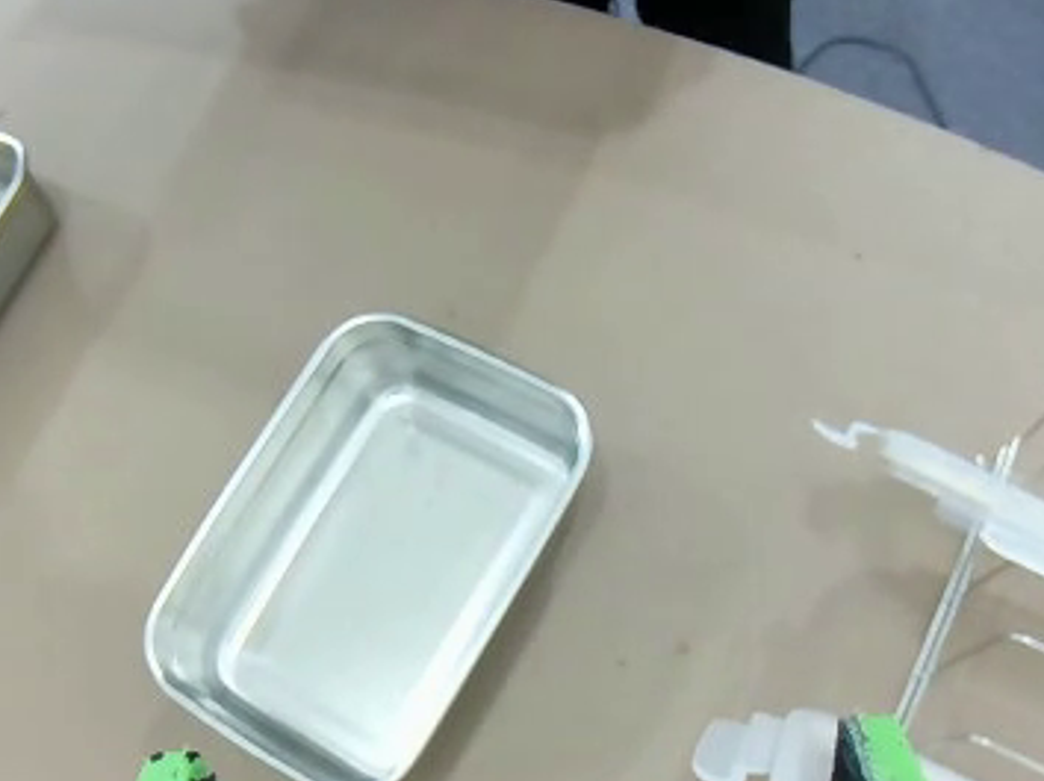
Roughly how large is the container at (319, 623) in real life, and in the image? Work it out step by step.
Physical size ≈ 19.7 cm
Edge pixels: (245, 747), (482, 353)
Size in the image = √((482 − 245)² + (747 − 353)²) = 460 px
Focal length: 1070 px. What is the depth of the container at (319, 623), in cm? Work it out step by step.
Depth = focal length × physical size ÷ size in the image = 1070 × 19.7 ÷ 460 = 45.8 cm
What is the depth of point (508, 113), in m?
0.54
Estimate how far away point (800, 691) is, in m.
0.43
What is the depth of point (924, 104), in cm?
155.2
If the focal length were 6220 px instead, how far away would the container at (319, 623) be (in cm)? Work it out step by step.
Depth = focal length × physical size ÷ size in the image = 6220 × 19.7 ÷ 460 = 266.4 cm
